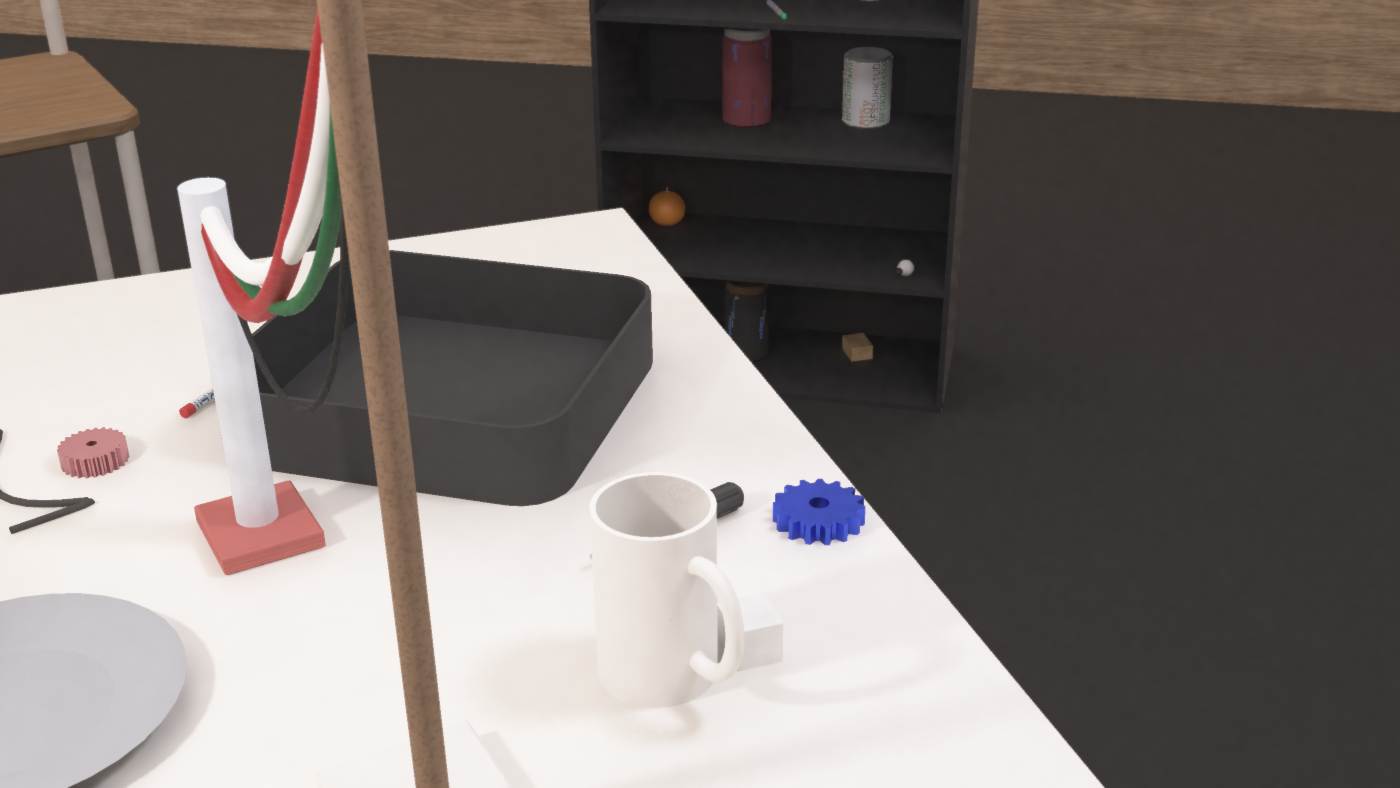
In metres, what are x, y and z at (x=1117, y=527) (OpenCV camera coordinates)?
(0.580, 0.185, 2.223)

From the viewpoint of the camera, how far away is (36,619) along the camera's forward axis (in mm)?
930

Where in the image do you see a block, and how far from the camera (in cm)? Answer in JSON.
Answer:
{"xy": [756, 632], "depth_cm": 89.0}

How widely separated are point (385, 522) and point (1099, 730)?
134.8 cm

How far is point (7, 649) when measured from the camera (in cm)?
91.5

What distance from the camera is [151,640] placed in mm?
909

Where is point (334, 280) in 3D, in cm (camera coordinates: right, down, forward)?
(-28.6, -8.9, 125.2)

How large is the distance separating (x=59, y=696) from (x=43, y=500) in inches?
8.51

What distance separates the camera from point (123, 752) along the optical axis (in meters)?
0.823

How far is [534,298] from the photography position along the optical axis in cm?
125.9

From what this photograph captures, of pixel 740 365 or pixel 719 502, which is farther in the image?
pixel 740 365

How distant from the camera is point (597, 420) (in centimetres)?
110.8

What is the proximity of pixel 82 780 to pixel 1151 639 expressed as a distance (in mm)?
1486

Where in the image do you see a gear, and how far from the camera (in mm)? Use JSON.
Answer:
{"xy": [819, 511], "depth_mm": 1019}

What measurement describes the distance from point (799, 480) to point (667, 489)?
7.55 inches

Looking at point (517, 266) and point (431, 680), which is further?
point (517, 266)

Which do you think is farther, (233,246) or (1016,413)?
(1016,413)

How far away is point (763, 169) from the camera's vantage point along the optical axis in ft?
8.652

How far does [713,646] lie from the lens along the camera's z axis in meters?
0.879
